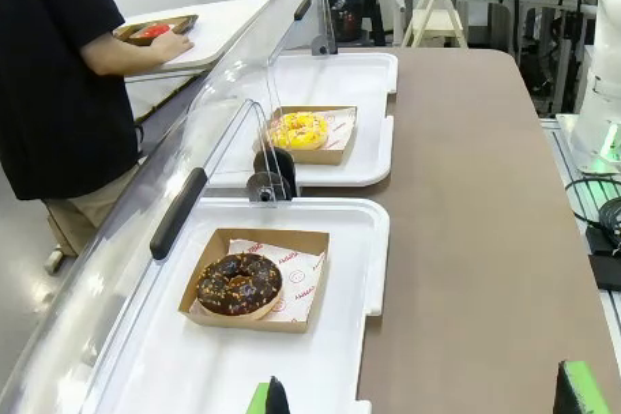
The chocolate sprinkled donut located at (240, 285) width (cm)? 9.0 cm
